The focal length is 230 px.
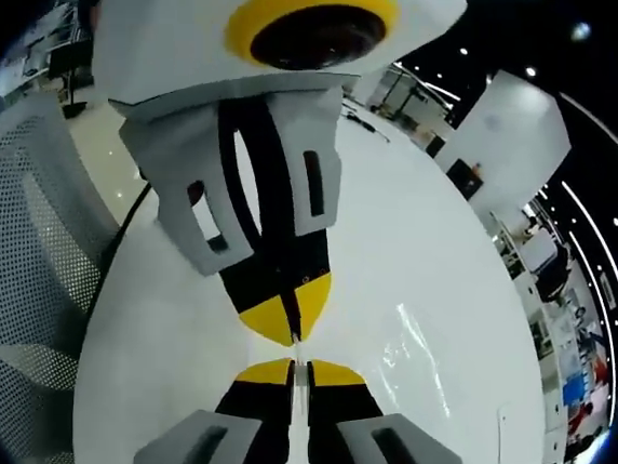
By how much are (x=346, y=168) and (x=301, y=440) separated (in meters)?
0.458

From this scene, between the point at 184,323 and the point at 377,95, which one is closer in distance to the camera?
the point at 184,323

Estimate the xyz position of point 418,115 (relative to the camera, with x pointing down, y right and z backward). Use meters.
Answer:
(-2.910, 2.709, -4.641)

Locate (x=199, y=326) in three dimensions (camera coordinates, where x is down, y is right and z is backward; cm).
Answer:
(7.2, -8.5, -15.1)

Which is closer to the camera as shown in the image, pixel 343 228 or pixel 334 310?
pixel 334 310

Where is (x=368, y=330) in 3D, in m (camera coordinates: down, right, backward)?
(0.103, 0.065, -0.221)

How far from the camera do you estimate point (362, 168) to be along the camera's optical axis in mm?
507

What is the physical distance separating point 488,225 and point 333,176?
263.1 centimetres

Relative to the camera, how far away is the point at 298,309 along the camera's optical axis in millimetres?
114

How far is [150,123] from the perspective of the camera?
50 millimetres

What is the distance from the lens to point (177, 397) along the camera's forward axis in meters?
0.107

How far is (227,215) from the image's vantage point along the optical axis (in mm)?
79

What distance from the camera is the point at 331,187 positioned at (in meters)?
0.095

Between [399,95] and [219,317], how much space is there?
6.240 meters

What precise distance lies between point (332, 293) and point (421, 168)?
874 millimetres

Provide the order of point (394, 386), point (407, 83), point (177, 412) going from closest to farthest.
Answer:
1. point (177, 412)
2. point (394, 386)
3. point (407, 83)

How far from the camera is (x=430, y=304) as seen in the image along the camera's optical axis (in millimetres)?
298

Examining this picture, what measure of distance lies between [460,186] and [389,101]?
412.7cm

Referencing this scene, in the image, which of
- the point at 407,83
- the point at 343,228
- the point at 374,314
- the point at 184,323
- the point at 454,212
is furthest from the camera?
the point at 407,83

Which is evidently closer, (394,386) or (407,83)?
(394,386)

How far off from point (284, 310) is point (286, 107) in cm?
9.1

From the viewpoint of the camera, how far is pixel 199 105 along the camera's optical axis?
5.5 cm

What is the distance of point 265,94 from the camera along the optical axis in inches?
2.64
